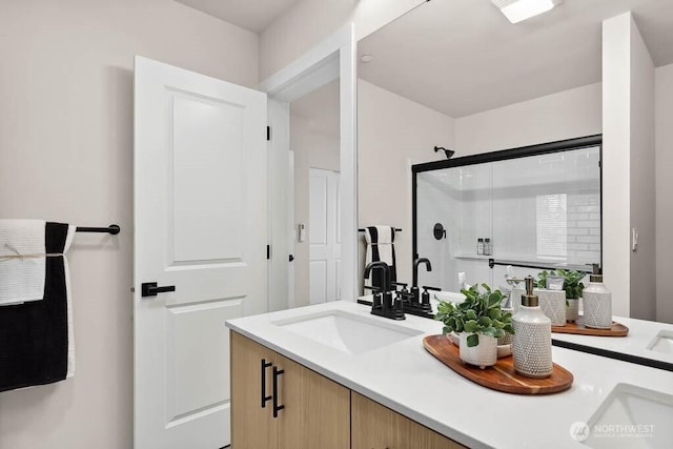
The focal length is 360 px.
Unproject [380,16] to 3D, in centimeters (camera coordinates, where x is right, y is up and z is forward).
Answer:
(19, 90, 155)

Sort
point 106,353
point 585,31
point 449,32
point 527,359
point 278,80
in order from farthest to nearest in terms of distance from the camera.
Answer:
1. point 278,80
2. point 106,353
3. point 449,32
4. point 585,31
5. point 527,359

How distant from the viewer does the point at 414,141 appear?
4.62ft

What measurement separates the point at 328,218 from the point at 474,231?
2.97ft

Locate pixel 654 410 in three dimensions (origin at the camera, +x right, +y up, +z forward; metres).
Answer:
(0.62, -0.36, 0.70)

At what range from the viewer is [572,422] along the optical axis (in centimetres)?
61

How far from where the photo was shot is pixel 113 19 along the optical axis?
1.79 metres

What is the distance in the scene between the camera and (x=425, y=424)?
64 centimetres

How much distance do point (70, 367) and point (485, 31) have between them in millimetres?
2096

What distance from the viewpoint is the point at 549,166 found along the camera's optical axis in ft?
3.35

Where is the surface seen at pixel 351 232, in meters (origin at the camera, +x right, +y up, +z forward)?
(0.07, -0.04, 1.69)

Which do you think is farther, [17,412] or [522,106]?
[17,412]

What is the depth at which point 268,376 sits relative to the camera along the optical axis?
1087 millimetres

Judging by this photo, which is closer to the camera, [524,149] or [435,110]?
[524,149]

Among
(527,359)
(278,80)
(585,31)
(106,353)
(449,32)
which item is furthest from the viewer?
(278,80)

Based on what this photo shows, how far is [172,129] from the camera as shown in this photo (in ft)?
6.00

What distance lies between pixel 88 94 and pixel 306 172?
1139 millimetres

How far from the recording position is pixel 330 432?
847 mm

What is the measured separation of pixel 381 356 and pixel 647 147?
0.82 meters

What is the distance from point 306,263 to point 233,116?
94 cm

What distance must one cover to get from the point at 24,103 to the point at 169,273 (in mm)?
969

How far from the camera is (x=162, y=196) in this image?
1784mm

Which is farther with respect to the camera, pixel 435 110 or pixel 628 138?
pixel 435 110
